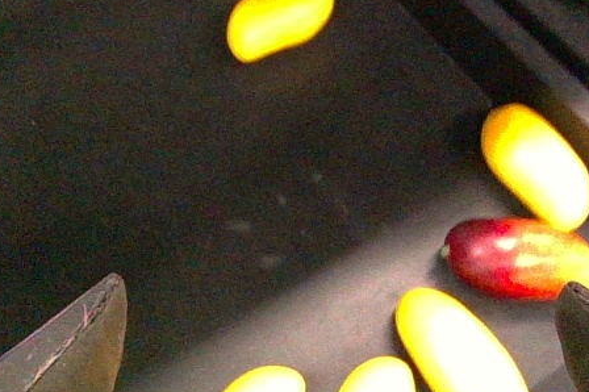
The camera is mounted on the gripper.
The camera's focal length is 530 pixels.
<question>If y coordinates were measured upward from the bottom edge of the photo, which of the plain yellow fruit at <462, 361> or the red fruit at <512, 258> would have the larger y?</question>
<answer>The red fruit</answer>
<question>If this image loads line by line from the top down, which of the plain yellow fruit at <462, 361> or the red fruit at <512, 258> appears on screen first?</question>
<answer>The red fruit</answer>
<question>If I poke the red fruit at <512, 258> on its right side, will it slide toward the centre of the photo?</question>
<answer>Yes</answer>
